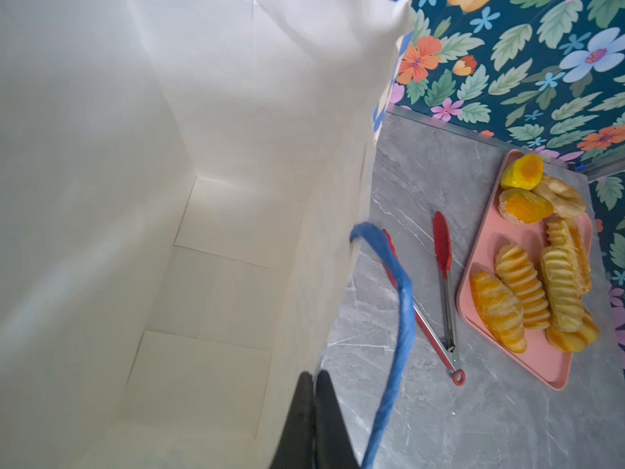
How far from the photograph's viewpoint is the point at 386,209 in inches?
17.34

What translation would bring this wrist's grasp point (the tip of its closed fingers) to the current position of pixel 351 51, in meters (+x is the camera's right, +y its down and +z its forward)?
(0.019, -0.139, 0.039)

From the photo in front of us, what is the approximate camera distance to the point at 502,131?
0.569 m

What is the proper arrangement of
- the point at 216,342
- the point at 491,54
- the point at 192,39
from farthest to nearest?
the point at 491,54, the point at 216,342, the point at 192,39

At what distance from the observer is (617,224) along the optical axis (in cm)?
61.7

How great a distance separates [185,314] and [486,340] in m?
0.476

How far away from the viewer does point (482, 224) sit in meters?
0.485

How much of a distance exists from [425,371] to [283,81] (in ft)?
1.374

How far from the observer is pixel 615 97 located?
18.38 inches

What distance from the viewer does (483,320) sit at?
43.9 cm

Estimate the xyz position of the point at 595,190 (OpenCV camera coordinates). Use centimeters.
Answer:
(74.0, -10.7, 66.6)

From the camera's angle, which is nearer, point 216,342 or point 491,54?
point 216,342

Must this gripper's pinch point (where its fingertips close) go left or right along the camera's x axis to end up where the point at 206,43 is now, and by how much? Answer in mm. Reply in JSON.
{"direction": "left", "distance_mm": 64}

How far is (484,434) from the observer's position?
40.7 centimetres

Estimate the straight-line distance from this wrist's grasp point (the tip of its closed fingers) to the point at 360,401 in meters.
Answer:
0.321

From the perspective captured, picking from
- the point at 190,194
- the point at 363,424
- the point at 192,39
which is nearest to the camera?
the point at 363,424

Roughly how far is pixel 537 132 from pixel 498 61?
0.244m

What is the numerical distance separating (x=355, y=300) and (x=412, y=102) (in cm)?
38.1

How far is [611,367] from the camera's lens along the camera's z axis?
0.523 meters

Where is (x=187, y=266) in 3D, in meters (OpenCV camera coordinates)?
(-0.148, 0.036, 0.312)

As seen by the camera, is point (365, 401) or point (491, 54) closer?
point (365, 401)

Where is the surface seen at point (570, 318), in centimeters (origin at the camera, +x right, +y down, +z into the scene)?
(41.9, 12.7, 41.3)

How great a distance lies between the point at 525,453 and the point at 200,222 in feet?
2.010

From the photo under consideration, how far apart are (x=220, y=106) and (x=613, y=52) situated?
1.931 feet

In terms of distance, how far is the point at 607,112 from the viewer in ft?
1.634

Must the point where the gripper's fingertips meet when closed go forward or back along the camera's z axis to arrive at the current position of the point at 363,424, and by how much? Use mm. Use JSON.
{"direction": "back", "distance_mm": 27}

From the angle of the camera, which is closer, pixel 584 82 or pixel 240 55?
pixel 240 55
